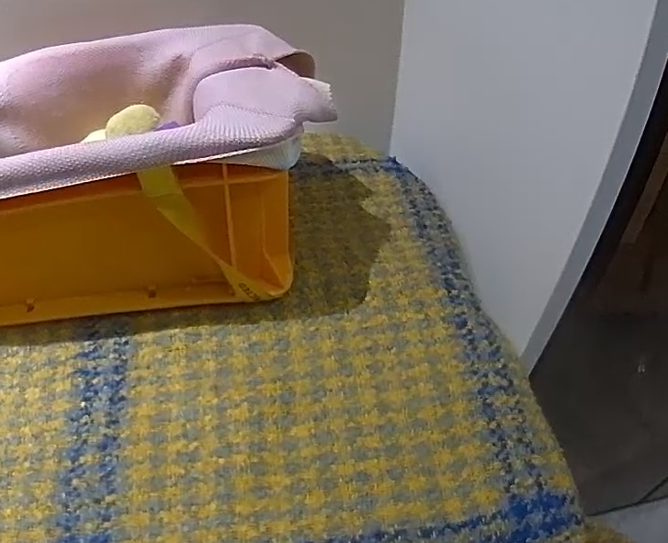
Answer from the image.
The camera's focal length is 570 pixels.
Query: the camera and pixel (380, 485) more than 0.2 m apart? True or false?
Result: True.
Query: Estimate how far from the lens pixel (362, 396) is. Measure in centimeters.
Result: 35.4 cm.
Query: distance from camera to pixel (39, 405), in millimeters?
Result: 330 mm.
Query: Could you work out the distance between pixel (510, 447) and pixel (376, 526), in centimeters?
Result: 10.3 cm.
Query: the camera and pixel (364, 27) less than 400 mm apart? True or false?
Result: False.
